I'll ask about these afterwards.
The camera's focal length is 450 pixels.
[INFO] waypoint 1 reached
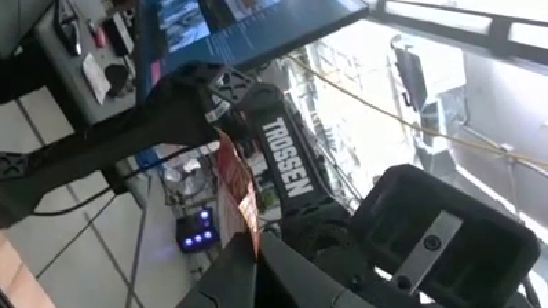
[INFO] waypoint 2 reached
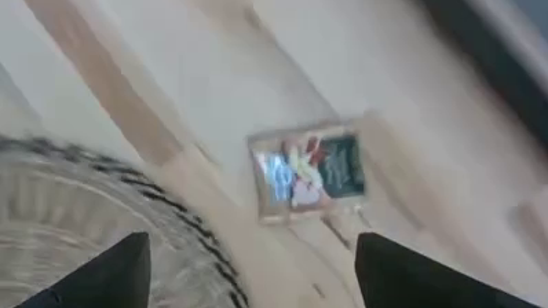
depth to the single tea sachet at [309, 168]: 0.33 m.
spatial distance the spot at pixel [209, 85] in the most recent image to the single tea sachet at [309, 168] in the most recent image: 0.09 m.
